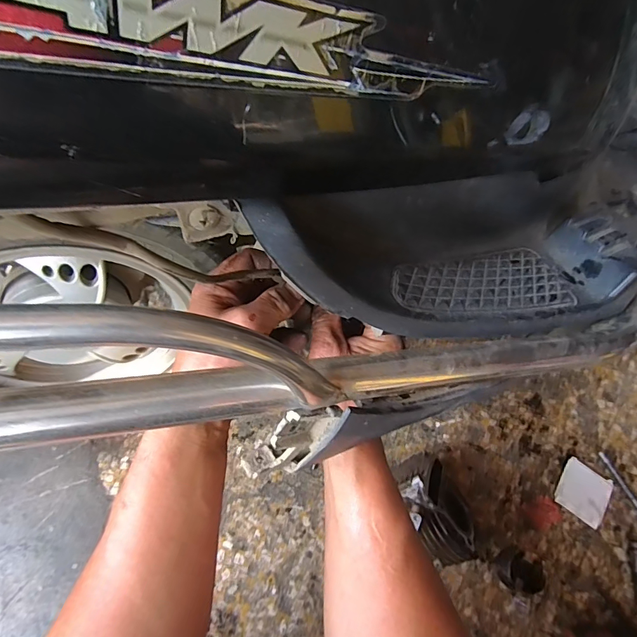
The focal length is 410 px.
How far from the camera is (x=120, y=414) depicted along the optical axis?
0.155 metres

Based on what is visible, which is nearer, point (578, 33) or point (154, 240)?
point (578, 33)

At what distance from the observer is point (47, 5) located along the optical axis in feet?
0.286

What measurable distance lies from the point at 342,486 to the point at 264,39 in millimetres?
267

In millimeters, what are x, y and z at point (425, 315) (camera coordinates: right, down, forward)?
(57, -2, 218)

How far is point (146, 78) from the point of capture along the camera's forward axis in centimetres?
10.3

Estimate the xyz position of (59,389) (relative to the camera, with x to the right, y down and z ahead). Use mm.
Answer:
(-96, 26, 151)

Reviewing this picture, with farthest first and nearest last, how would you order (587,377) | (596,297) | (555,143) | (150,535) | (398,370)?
(587,377) → (555,143) → (596,297) → (150,535) → (398,370)

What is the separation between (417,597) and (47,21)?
1.065ft

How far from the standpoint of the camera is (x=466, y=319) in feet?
0.752

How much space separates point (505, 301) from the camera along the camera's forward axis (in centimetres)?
25.0

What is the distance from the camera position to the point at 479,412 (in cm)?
65.5

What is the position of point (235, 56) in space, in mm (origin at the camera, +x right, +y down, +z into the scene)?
(-22, -69, 108)

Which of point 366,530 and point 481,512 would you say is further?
point 481,512

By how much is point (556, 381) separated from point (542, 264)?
0.481 m

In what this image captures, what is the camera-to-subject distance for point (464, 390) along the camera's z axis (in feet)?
0.796

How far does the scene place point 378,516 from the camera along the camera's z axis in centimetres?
27.7

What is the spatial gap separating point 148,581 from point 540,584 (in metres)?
0.536

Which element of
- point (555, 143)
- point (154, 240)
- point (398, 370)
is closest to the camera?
point (398, 370)

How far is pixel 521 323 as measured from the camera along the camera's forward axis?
9.56 inches

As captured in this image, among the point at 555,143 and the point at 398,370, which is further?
the point at 555,143

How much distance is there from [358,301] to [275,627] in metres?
0.523

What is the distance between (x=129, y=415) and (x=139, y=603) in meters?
0.148
